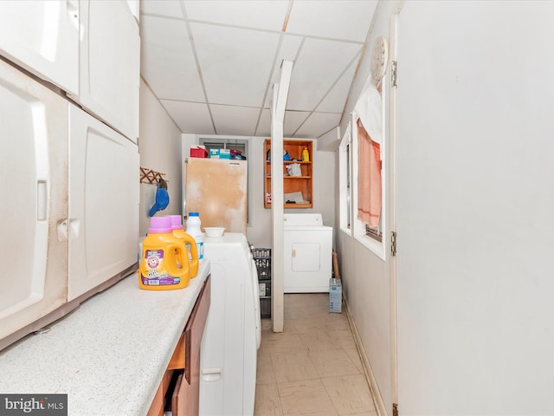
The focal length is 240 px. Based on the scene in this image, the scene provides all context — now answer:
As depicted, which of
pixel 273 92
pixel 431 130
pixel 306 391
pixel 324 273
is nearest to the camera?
pixel 431 130

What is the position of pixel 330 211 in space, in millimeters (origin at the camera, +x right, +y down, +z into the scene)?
(912, 52, 4129)

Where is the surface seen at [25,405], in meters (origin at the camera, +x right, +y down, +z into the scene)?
(-0.39, 0.31, 0.37)

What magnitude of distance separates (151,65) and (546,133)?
2511 millimetres

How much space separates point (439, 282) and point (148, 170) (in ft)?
7.69

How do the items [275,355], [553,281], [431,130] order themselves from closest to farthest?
1. [553,281]
2. [431,130]
3. [275,355]

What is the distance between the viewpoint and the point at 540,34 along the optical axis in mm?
518

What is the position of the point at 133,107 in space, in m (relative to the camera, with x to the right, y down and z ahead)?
(-0.62, -0.44, 1.05)

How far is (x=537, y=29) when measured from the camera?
20.7 inches

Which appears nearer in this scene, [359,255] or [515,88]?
[515,88]

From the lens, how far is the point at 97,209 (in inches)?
30.0

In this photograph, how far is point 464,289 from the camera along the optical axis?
761 mm

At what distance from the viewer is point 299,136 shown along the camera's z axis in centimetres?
393

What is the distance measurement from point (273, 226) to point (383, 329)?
53.2 inches

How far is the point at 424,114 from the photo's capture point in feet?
3.26

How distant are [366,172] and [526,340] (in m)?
1.59

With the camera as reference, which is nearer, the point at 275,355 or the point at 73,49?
the point at 73,49

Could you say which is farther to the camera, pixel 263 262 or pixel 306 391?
pixel 263 262

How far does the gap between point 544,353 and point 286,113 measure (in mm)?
3047

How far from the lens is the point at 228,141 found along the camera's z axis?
3904mm

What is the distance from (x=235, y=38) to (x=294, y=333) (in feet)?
8.76

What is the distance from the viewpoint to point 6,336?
1.58 ft

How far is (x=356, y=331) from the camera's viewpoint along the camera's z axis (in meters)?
2.26
